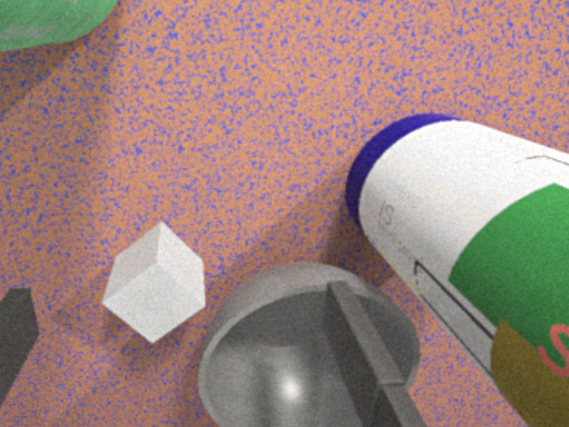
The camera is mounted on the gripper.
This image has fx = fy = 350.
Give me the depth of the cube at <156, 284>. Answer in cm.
14.0 centimeters
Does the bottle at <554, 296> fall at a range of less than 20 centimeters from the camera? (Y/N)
Y
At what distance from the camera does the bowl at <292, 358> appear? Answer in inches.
8.4 inches
